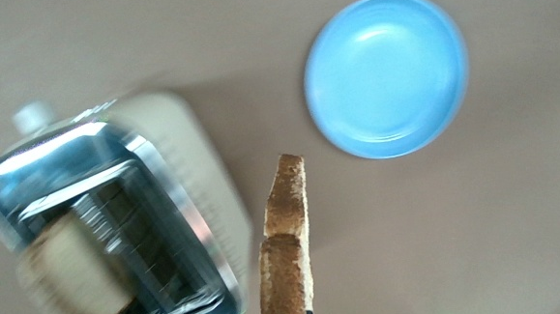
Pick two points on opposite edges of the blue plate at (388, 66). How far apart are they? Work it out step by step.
Physical size ≈ 20.6 cm
Edge pixels: (305, 76), (466, 76)
Apparent size = 466 - 305 = 161 px
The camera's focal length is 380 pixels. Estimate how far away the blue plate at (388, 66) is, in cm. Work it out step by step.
Depth = focal length × physical size / apparent size = 380 × 20.6 / 161 = 48.6 cm
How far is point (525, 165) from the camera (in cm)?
55.6
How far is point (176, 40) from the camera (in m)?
0.440
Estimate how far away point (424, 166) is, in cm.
53.8
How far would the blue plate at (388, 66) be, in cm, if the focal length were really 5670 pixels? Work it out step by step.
Depth = focal length × physical size / apparent size = 5670 × 20.6 / 161 = 725.5 cm
